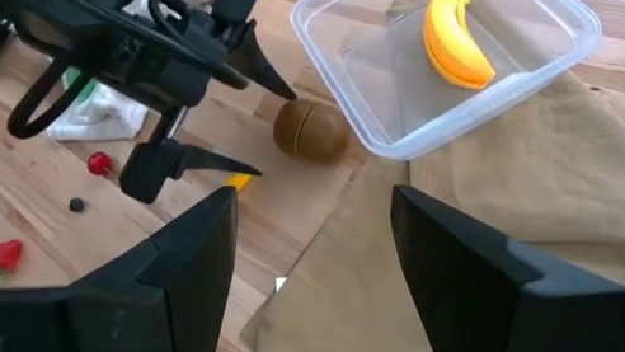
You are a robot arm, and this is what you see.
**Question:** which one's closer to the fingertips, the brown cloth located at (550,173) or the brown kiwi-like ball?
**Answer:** The brown kiwi-like ball.

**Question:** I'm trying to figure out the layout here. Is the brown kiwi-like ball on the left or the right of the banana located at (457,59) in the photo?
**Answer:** Left.

